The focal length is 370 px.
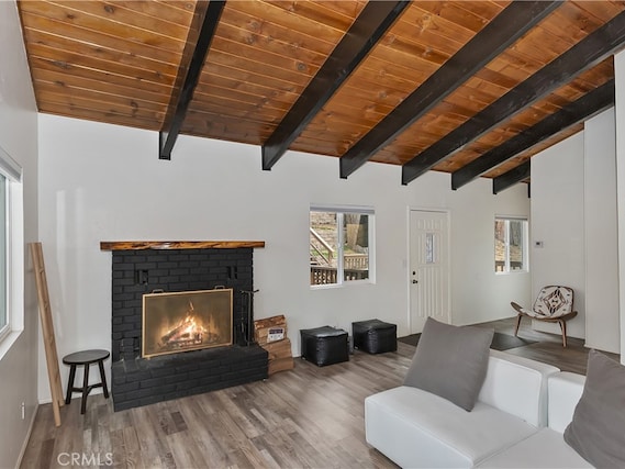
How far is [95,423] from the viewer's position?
286cm

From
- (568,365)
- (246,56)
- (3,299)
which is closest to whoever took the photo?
(3,299)

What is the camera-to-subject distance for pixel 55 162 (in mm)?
3266

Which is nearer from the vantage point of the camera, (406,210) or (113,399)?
(113,399)

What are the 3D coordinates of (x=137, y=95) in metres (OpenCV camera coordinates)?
(-1.51, -1.20, 3.12)

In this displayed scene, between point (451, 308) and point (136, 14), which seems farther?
point (451, 308)

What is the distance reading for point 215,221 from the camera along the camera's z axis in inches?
160

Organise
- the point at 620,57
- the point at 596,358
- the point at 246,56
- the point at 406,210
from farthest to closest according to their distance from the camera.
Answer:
the point at 406,210 → the point at 620,57 → the point at 246,56 → the point at 596,358

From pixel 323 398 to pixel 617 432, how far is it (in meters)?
2.27

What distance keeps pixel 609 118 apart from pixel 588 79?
127 cm

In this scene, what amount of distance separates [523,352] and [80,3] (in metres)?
5.81

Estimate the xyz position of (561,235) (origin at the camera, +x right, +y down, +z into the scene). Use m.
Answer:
(3.78, 0.02, 5.74)

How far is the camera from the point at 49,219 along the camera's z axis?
3228 millimetres

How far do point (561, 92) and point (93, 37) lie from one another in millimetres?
4521

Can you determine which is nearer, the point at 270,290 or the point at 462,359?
the point at 462,359

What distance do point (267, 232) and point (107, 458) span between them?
8.68 ft

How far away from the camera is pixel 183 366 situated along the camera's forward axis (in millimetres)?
3394

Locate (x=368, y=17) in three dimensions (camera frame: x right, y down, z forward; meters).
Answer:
(0.38, -1.48, 2.51)

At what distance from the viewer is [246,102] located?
11.3 ft

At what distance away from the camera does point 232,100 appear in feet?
11.1

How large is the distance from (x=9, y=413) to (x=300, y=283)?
3.06m

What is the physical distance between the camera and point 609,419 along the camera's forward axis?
164cm

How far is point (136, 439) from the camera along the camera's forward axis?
262cm
